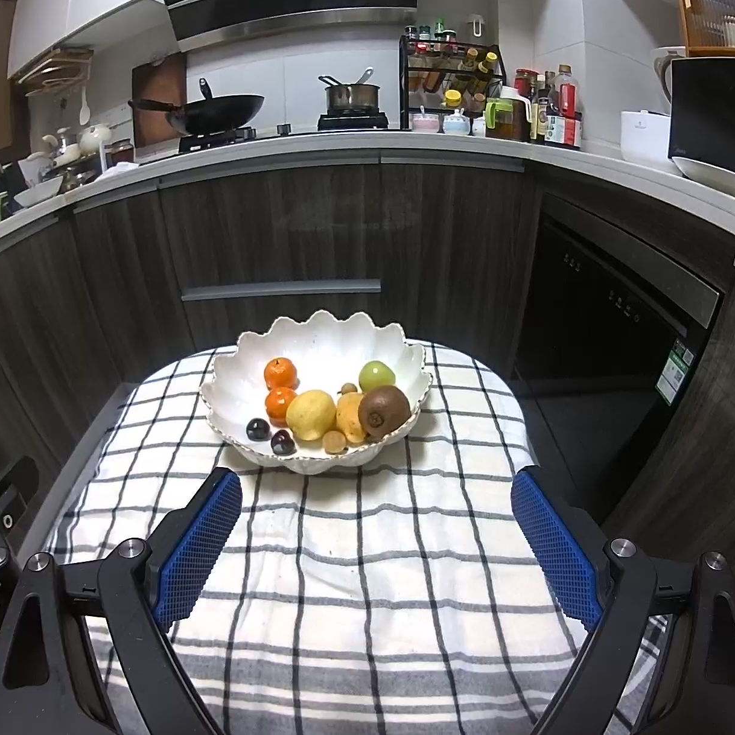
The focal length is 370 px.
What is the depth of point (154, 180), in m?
0.773
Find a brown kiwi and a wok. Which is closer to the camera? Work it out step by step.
Brown kiwi: pixel (385, 409), depth ≈ 37.6 cm
Wok: pixel (213, 115), depth ≈ 83.8 cm
Depths: 37.6 < 83.8
Closer to the camera: brown kiwi
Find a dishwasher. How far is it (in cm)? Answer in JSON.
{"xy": [619, 322], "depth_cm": 52.5}
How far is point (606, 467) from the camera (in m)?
0.566
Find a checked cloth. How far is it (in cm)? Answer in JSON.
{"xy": [385, 597], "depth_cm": 27.9}
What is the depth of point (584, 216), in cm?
59.9
